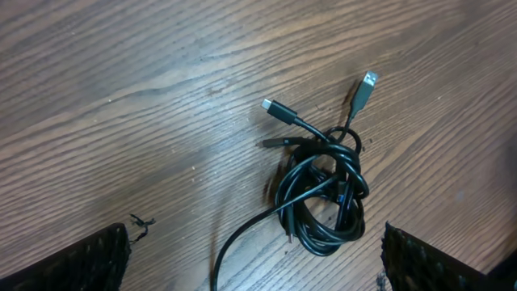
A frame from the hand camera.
Panning a tight window horizontally from the silvery USB plug located at (367, 83) toward the smaller plug located at (271, 107): is that a pan to the right or left?
A. right B. left
B.
A pointer held at the silvery USB plug located at (367, 83) should indicate the smaller plug located at (271, 107). Which way in the image does it aim horizontally, right or left?
A. right B. left
B.
